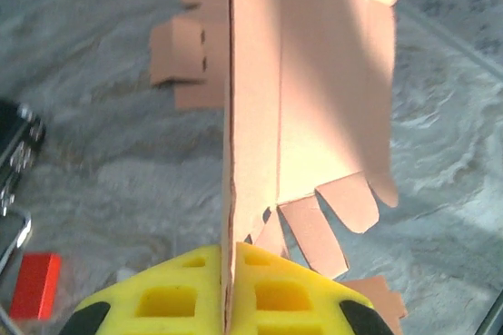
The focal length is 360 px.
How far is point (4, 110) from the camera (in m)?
0.391
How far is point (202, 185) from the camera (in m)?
0.433
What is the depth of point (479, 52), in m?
0.621
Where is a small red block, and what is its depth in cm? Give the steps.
Pixel: (35, 288)
Opposite edges: (17, 283), (55, 290)
Size in the image = √((55 − 17)² + (290 − 283)²) = 39 px
Real size ≈ 3.7 cm
Depth = focal length × real size / size in the image = 360 × 3.7 / 39 = 34.2 cm
